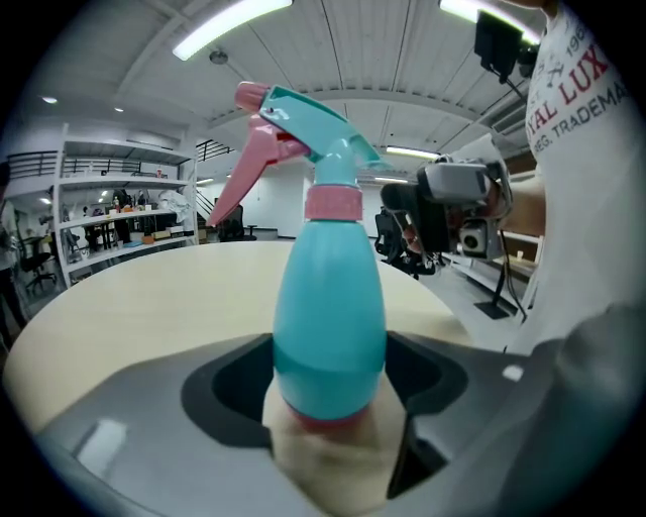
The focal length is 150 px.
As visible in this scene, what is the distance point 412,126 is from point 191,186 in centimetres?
411.1

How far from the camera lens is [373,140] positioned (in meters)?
3.042

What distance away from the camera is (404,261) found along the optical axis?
5.533 ft

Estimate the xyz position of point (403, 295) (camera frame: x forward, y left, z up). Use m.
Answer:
(0.291, -0.159, -0.076)

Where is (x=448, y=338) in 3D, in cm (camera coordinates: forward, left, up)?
(16.7, -17.4, -11.4)

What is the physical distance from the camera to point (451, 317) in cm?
20.9

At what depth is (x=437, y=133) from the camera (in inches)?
84.98

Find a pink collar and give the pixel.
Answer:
(333, 203)

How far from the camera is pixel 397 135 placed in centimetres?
264.8

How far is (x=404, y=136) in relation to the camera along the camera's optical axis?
262.2 cm

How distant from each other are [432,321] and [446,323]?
0.081ft

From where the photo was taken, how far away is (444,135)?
7.009 feet

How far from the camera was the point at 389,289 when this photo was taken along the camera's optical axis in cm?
32.0
